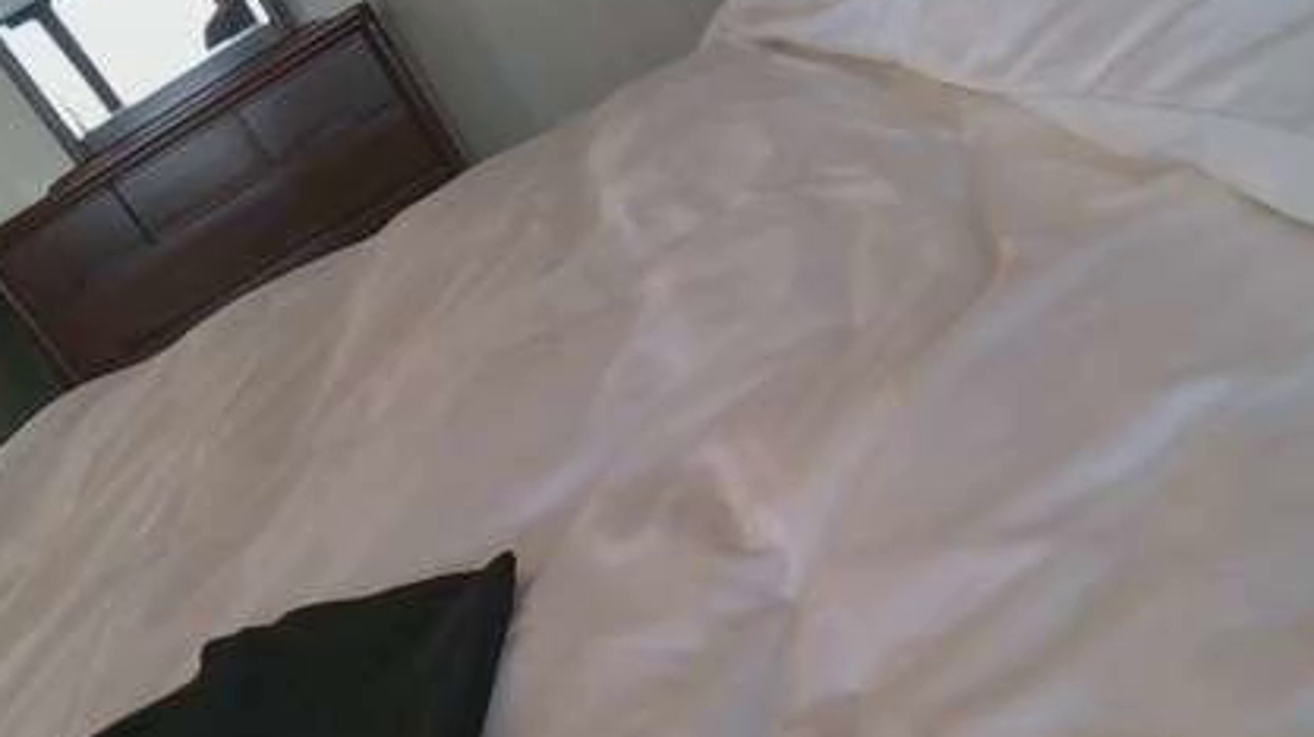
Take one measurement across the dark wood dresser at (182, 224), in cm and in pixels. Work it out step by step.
Physical size ≈ 115.3 cm
Opposite edges: (23, 323), (414, 81)
Size in pixels = √((414 − 23)² + (323 − 81)²) = 460 px
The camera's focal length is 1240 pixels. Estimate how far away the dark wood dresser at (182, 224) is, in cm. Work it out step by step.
Depth = focal length × physical size / size in pixels = 1240 × 115.3 / 460 = 310.8 cm
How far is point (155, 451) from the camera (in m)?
1.087
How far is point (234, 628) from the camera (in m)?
0.665
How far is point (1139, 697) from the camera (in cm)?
32.1
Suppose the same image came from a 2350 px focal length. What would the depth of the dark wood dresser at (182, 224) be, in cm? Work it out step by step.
Depth = focal length × physical size / size in pixels = 2350 × 115.3 / 460 = 589.0 cm
